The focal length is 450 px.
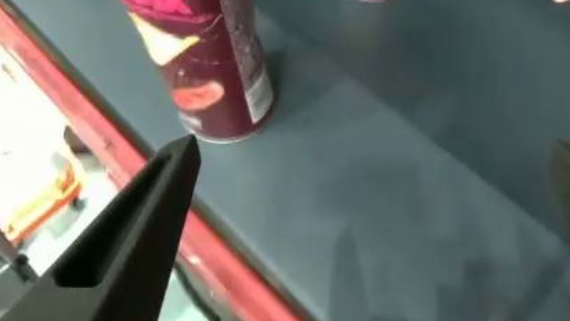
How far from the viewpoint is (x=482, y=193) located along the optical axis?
282 millimetres

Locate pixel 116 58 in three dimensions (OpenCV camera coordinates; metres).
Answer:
(-0.123, -0.075, 0.355)

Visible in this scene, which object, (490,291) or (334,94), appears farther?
(334,94)

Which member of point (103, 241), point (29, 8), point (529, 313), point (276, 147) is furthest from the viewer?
point (29, 8)

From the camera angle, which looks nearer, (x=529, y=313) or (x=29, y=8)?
(x=529, y=313)

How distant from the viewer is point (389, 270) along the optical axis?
0.859 feet

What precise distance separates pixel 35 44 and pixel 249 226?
23.3 centimetres

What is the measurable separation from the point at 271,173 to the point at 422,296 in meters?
0.121

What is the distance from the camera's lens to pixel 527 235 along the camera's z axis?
0.265 m

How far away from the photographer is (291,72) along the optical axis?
13.28 inches

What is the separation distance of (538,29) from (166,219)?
0.358 metres

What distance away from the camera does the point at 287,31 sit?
0.357 m

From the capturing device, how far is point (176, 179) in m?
0.109

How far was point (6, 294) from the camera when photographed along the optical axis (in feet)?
1.382

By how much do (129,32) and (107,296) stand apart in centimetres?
32.7

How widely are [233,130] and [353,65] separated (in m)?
0.106

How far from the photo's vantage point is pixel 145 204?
0.100 m

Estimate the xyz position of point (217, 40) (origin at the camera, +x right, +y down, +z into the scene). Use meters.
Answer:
(-0.032, -0.059, 0.230)

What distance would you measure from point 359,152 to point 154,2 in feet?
0.516

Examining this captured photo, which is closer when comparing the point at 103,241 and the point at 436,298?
the point at 103,241

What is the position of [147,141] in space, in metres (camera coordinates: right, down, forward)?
(-0.090, -0.012, 0.316)

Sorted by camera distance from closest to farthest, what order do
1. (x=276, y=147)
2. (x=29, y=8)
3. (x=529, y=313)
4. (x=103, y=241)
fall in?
1. (x=103, y=241)
2. (x=529, y=313)
3. (x=276, y=147)
4. (x=29, y=8)

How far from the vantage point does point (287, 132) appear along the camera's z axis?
0.313 meters
